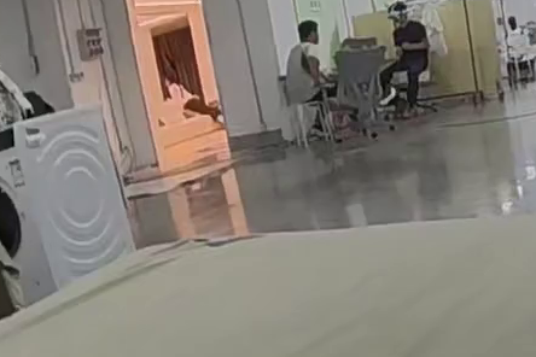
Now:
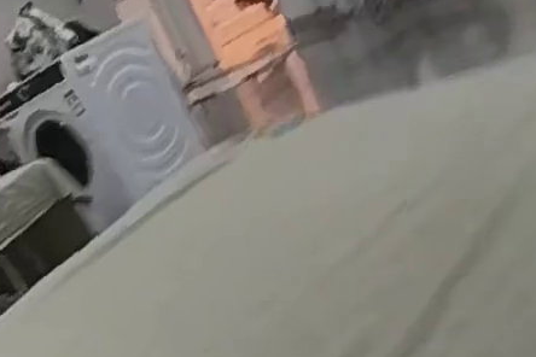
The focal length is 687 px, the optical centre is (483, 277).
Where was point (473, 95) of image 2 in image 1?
[404, 244]
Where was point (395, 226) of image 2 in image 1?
[319, 349]
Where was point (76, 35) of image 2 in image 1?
[33, 106]
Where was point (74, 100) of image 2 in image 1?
[17, 170]
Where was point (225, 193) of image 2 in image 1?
[158, 293]
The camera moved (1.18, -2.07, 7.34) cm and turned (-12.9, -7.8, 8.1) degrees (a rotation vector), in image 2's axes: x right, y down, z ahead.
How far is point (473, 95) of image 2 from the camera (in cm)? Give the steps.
In image 1: (404, 244)
Lens distortion: small
With the camera's turn undone = (404, 244) rotated by (12.9, 7.8, -8.1) degrees = (482, 91)
Disparity in x = 482 − 473 = 9 px, too small to triangulate
Depth ≈ 101.5 cm
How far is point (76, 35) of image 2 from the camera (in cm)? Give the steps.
In image 1: (33, 106)
Lens distortion: too large to triangulate
Depth ≈ 257.4 cm
